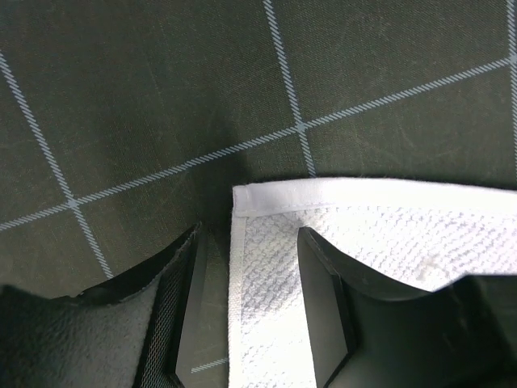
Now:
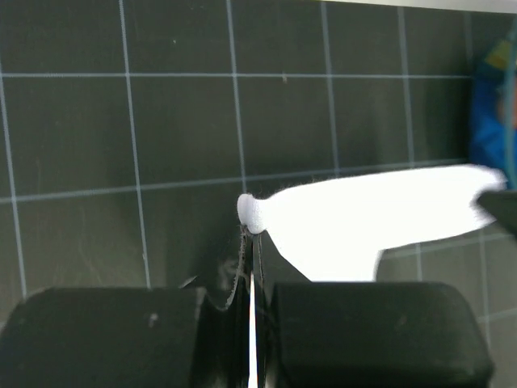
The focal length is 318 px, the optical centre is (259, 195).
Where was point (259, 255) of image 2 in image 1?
on the gripper
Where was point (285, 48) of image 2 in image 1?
out of view
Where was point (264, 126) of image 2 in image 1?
out of view
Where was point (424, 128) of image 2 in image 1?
out of view
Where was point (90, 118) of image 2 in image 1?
out of view
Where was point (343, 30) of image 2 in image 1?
out of view
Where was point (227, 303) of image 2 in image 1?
on the gripper
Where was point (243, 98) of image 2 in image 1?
out of view
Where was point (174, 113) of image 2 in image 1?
out of view
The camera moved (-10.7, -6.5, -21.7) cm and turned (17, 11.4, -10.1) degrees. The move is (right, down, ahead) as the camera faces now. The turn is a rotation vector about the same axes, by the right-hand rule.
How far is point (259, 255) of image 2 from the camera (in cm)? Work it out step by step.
Same point in image 1: it moves with the camera, so can't triangulate
Depth by eye ≈ 10.5 cm
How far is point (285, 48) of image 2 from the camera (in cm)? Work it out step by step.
Same point in image 1: out of view, so can't triangulate
Depth by eye ≈ 34.3 cm
